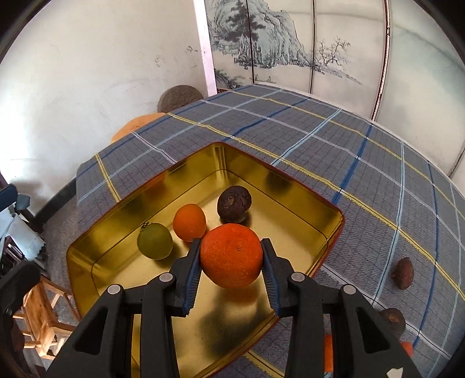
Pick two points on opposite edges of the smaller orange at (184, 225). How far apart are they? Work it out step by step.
Actual size ≈ 3.5 cm
Opposite edges: (173, 230), (205, 216)
Size in the image = √((205 - 173)² + (230 - 216)²) = 35 px
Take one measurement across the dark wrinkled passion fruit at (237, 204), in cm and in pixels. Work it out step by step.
Actual size ≈ 3.6 cm
Opposite edges: (217, 204), (251, 204)
Size in the image = 251 - 217 = 34 px
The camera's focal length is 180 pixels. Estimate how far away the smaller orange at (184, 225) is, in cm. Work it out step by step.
Depth = focal length × actual size / size in the image = 180 × 3.5 / 35 = 18.0 cm
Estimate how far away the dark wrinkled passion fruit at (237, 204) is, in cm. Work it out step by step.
Depth = focal length × actual size / size in the image = 180 × 3.6 / 34 = 19.1 cm
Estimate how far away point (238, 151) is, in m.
0.20
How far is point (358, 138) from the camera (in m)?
0.30
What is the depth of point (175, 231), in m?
0.17
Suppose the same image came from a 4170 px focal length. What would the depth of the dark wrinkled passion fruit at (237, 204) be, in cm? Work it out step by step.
Depth = focal length × actual size / size in the image = 4170 × 3.6 / 34 = 441.5 cm
